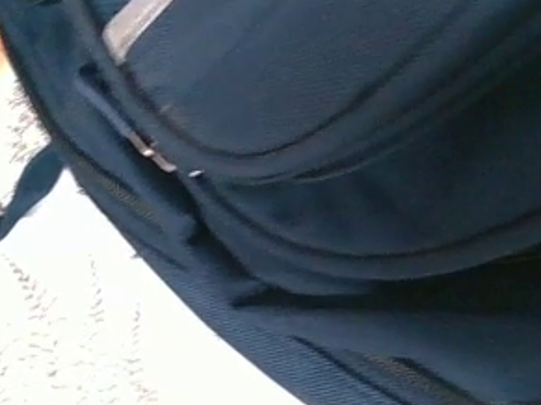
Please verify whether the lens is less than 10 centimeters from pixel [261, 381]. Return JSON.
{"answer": false}
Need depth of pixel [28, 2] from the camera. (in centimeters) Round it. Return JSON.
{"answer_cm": 22}
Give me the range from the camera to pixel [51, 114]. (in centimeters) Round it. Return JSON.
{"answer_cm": 22}
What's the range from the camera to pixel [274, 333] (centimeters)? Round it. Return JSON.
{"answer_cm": 17}
